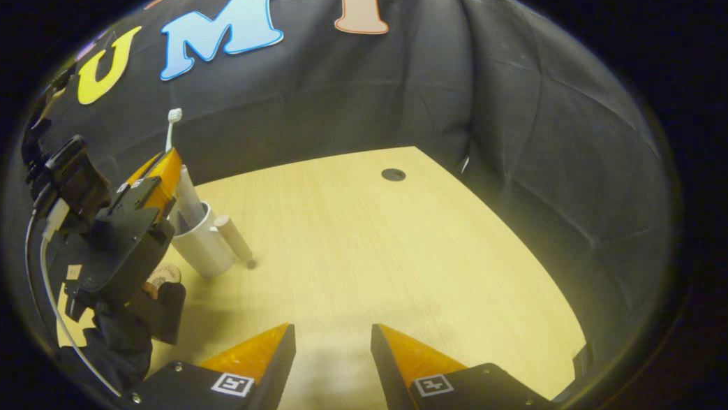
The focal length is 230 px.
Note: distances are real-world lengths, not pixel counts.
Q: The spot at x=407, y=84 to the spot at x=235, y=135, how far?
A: 18.1 inches.
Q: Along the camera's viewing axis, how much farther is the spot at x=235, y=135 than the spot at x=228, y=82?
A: 3.4 inches.
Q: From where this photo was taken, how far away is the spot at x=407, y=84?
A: 19.7 inches.
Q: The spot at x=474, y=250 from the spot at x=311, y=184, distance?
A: 13.0 inches.
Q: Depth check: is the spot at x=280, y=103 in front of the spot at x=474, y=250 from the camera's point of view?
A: No.
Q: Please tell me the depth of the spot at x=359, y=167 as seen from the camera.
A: 19.1 inches.
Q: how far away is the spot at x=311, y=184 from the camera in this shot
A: 17.3 inches.
